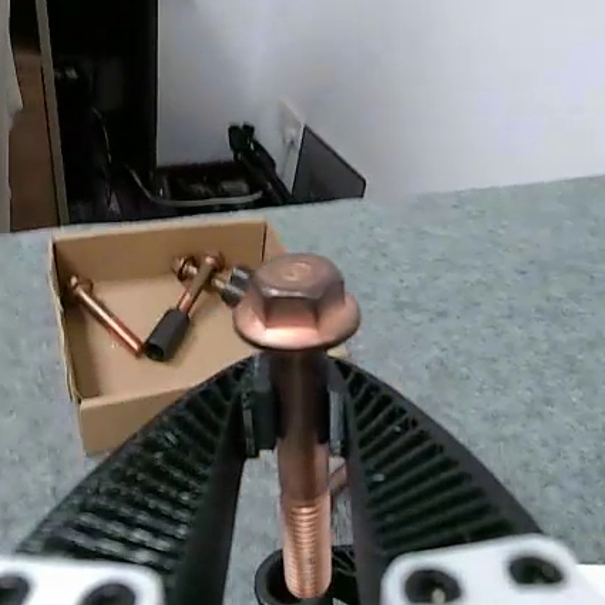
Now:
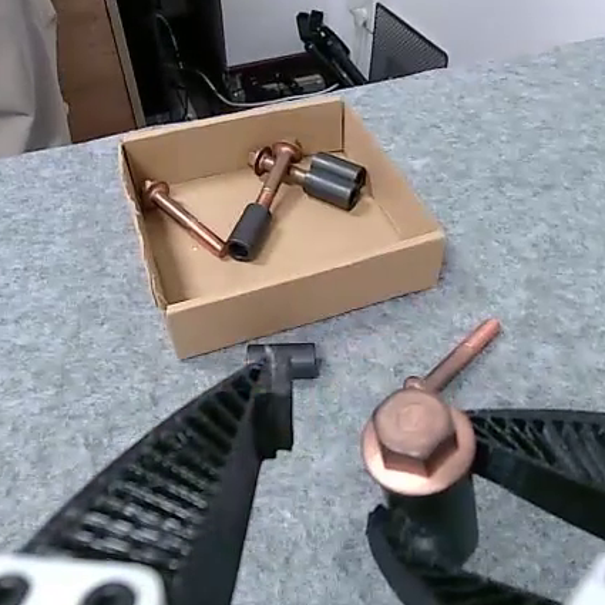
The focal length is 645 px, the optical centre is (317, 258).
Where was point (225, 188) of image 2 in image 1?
[148, 291]
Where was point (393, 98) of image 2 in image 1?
[312, 222]
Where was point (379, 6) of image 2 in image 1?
[307, 129]
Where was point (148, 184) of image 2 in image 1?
[74, 281]
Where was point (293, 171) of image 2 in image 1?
[214, 280]
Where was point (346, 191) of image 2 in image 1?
hidden
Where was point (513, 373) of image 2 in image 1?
hidden
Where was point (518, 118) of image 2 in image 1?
[421, 250]
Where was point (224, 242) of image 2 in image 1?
[141, 343]
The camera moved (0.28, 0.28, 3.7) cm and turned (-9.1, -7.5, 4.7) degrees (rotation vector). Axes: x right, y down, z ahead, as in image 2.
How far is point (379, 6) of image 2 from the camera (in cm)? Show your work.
Same point in image 1: (307, 129)
Lens distortion: small
Corrected for the turn = (307, 129) rotated by (9.1, 7.5, -4.7) degrees = (378, 15)
Shift in y = 15 - 6 = 9 px, too small to triangulate
Estimated depth ≈ 157.9 cm
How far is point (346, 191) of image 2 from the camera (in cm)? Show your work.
Same point in image 1: hidden, so can't triangulate
Estimated depth ≈ 43.1 cm
